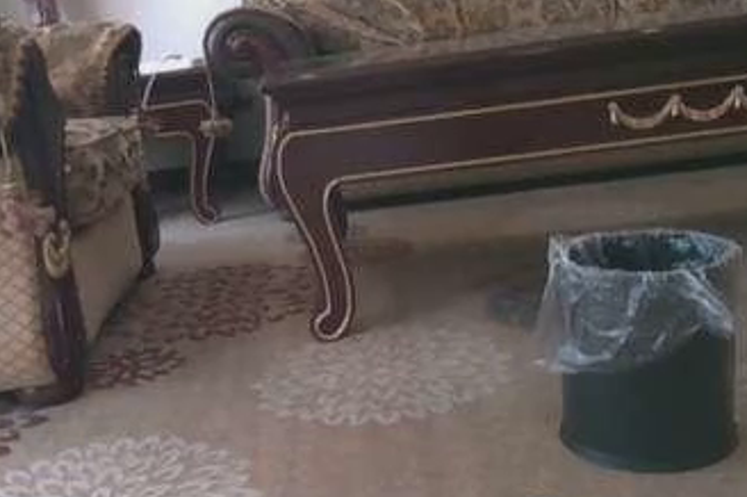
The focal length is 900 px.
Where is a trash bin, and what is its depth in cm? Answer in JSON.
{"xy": [638, 313], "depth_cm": 106.6}
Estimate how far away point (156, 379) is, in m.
1.676
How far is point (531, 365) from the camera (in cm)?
149.6
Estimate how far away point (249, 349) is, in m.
1.759
